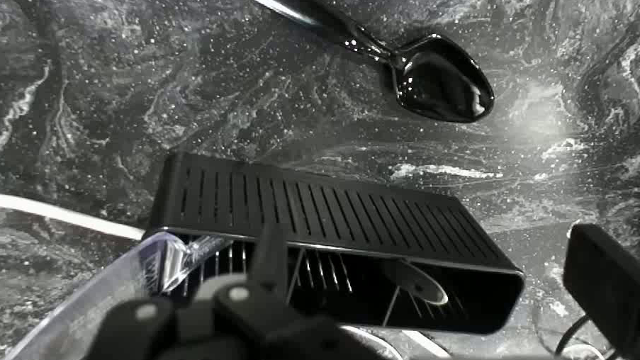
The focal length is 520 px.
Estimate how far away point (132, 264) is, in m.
0.278
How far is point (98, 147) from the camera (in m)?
0.377
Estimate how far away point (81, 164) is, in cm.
38.1
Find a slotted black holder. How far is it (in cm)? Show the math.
Position in the image: (358, 225)
Edge pixels: (149, 222), (522, 274)
Size in pixels = √((522 − 149)² + (274 − 222)²) = 377 px
True size ≈ 24.3 cm
Distance from the camera = focal length × true size / size in pixels = 520 × 24.3 / 377 = 33.5 cm
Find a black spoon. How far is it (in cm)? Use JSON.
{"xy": [444, 88], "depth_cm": 37.7}
